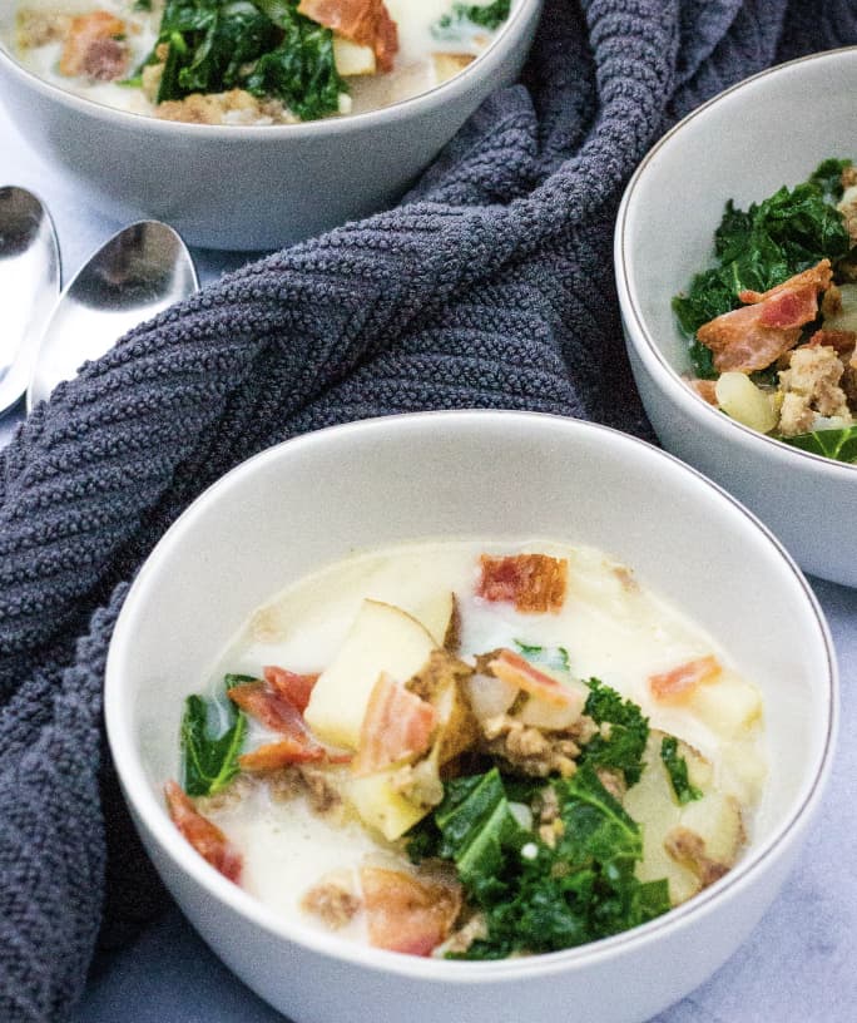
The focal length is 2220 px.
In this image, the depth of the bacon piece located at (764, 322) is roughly 546 millimetres.
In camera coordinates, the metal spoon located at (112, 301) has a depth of 569 millimetres.
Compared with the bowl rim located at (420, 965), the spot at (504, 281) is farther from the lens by 138 millimetres.
